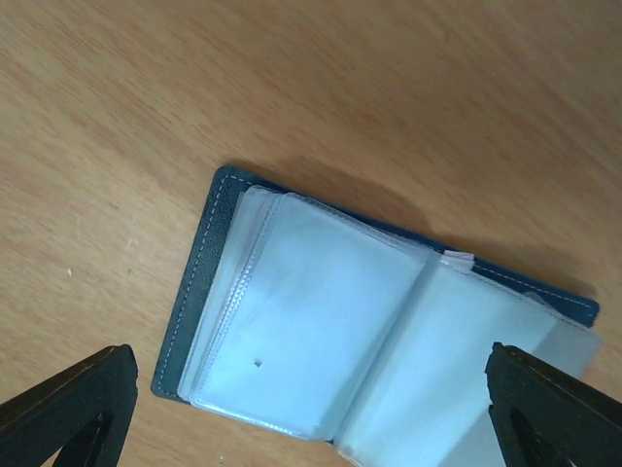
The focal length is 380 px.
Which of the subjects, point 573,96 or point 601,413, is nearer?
point 601,413

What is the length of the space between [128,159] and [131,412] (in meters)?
0.082

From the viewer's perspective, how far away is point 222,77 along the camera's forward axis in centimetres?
12.6

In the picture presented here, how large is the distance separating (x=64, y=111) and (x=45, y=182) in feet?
0.087

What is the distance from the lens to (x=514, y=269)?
0.151 meters

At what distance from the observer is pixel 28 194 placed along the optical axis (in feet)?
0.445

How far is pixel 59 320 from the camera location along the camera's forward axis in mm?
152

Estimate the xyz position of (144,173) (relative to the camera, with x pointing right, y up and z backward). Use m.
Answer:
(-0.058, 0.020, -0.135)

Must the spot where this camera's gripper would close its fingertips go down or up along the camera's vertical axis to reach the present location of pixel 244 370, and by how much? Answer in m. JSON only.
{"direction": "down", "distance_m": 0.020}

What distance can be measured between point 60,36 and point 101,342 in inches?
4.46

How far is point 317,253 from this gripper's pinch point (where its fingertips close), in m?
0.045

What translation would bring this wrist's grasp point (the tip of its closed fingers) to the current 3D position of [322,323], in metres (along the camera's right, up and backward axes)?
(0.004, 0.000, -0.044)

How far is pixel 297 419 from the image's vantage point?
155 millimetres

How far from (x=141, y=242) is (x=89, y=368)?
0.070 metres

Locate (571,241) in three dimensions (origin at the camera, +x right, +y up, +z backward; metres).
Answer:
(0.103, -0.004, -0.148)

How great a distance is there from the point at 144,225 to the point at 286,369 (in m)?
0.076

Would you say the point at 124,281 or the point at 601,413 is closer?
the point at 601,413

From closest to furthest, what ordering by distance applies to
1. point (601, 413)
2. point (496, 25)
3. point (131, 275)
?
point (601, 413) → point (496, 25) → point (131, 275)

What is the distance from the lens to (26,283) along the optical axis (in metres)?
0.146

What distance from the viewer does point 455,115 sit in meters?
0.132

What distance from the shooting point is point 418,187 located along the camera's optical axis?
0.139 m

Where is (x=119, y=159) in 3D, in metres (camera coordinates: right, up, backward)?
(-0.066, 0.025, -0.133)

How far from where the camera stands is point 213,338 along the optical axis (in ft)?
0.471

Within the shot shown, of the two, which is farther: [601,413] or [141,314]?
[141,314]

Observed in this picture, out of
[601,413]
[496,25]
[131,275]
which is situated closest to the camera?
[601,413]

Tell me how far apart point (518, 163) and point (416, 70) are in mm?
51

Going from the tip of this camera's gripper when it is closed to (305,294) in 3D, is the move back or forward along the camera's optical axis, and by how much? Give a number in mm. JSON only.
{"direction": "forward", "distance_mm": 40}
